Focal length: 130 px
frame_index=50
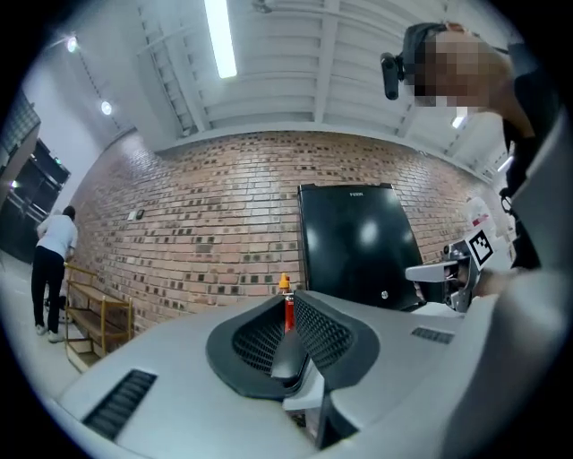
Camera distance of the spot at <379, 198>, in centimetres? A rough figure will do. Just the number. 45
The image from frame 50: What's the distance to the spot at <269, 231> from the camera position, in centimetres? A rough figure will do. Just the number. 83
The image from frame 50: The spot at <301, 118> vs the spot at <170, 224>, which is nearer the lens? spot at <170, 224>
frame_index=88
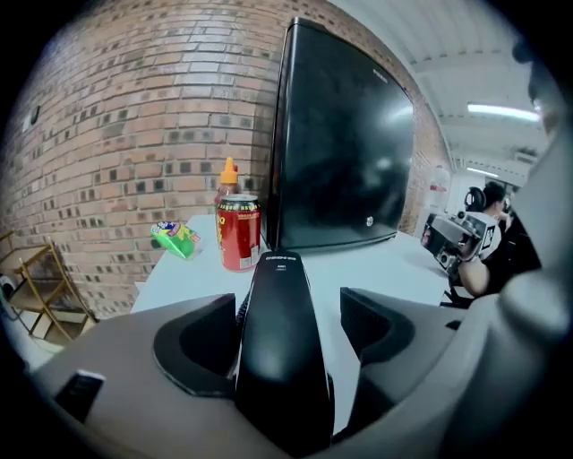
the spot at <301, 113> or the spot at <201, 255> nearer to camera spot at <301, 113>
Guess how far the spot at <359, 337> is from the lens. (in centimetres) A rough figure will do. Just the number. 6
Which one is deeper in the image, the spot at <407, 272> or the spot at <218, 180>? spot at <218, 180>
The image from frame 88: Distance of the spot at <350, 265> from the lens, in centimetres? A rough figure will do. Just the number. 24
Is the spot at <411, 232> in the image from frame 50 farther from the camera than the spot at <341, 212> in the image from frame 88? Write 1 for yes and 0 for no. 1
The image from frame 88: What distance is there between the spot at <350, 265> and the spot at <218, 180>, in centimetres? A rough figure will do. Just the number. 53
